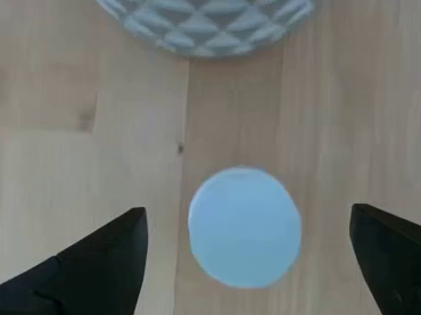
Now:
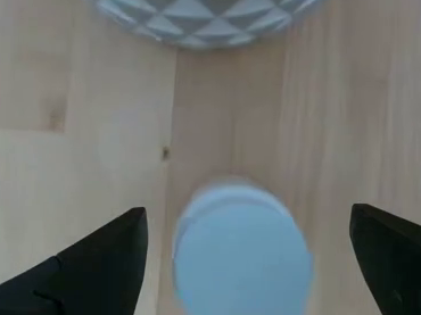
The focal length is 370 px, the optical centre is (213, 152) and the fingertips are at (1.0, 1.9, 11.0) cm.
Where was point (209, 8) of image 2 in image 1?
[215, 24]
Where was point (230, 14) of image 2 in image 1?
[232, 28]
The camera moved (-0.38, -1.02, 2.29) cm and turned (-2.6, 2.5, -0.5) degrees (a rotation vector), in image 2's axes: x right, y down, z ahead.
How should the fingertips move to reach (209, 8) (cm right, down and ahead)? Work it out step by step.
Match in image 1: (215, 24)
Lens distortion: small
With the camera's turn undone = (215, 24) rotated by (2.6, -2.5, 0.5) degrees = (200, 5)
Parallax in x = 200 − 209 = -9 px, too small to triangulate
Depth by eye ≈ 10.7 cm
Right of the camera = (x − centre x) × depth ÷ focal length = (209 − 213) × 10.7 ÷ 370 = -0.1 cm
Down from the camera = (y − centre y) × depth ÷ focal length = (8 − 152) × 10.7 ÷ 370 = -4.2 cm
Offset = (right, down, depth) − fingertips = (-0.1, -4.2, 10.7) − (1.0, 1.9, 11.0) = (-1.1, -6.1, -0.3) cm
Would the fingertips close on that exact spot? no
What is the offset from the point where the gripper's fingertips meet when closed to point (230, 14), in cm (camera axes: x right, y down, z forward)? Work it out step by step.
Match in image 1: (232, 28)
Lens distortion: small
With the camera's turn undone = (232, 28) rotated by (2.6, -2.5, 0.5) degrees = (217, 9)
Parallax in x = 217 − 230 = -13 px
Pixels from centre = 217 − 213 = 4 px
Depth = (focal length × move right − pixels from centre × move ahead) ÷ parallax = (370 × (-0.38) − 4 × 2.29) ÷ (-13) = (-140.6 − 9.16) ÷ (-13) = -149.76 ÷ (-13) = 11.5 cm
Right of the camera = (x − centre x) × depth ÷ focal length = (230 − 213) × 11.5 ÷ 370 = 0.5 cm
Down from the camera = (y − centre y) × depth ÷ focal length = (14 − 152) × 11.5 ÷ 370 = -4.3 cm
Offset = (right, down, depth) − fingertips = (0.5, -4.3, 11.5) − (1.0, 1.9, 11.0) = (-0.5, -6.2, 0.5) cm
Would the fingertips close on that exact spot? no
